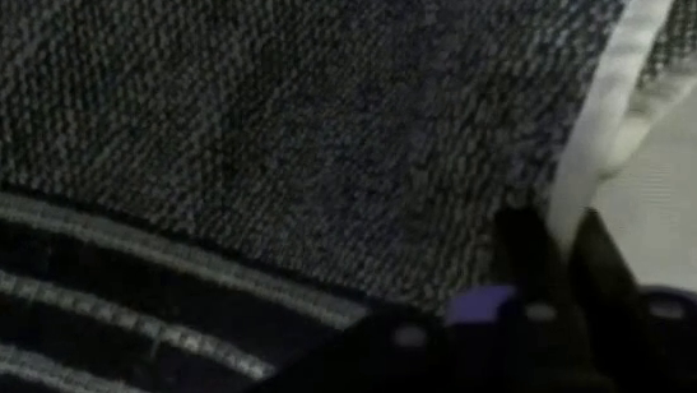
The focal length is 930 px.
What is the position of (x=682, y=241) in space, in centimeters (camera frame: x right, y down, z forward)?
(11.8, 1.6, 32.6)

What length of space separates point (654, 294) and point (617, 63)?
0.161ft

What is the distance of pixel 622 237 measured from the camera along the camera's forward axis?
0.317 meters

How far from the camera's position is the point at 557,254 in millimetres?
148

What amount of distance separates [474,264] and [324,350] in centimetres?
5.7

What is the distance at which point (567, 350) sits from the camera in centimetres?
11.8

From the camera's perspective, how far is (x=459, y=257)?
0.563 ft

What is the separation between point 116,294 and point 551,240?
0.118 meters

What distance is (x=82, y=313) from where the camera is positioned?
0.229 metres

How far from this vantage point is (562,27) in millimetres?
169

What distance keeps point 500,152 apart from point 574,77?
0.019 meters

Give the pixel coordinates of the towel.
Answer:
(143, 22)

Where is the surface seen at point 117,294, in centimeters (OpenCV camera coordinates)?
(-5.5, 2.3, 22.9)

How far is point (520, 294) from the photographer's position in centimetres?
13.6

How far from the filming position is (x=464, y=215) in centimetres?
17.3
